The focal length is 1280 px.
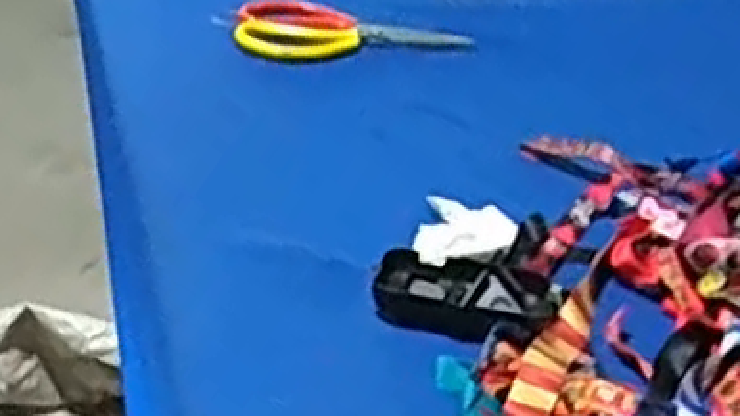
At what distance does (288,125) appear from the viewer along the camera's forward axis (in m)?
1.098

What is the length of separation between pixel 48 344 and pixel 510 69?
503 mm

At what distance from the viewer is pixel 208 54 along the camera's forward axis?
1.143 m

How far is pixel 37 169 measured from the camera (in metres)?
2.336

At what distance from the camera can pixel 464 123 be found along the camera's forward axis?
1.114m

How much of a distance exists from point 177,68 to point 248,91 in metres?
0.066

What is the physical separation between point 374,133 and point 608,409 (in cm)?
45.1

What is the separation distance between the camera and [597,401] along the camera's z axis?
71.5cm

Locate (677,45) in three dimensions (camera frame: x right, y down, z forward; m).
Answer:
(0.350, -0.185, 1.504)

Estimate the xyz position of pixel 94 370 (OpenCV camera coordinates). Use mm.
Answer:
(-271, 161, 1238)

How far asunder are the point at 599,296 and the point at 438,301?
0.126m

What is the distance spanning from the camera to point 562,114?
44.95 inches

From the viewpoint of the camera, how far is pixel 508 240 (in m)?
0.879

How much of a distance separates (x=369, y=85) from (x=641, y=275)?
357mm

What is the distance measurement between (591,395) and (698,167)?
33.4cm

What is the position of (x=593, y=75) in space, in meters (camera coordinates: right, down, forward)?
(0.251, -0.149, 1.477)

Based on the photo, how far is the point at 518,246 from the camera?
87.0 cm

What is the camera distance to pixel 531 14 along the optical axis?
4.594 feet
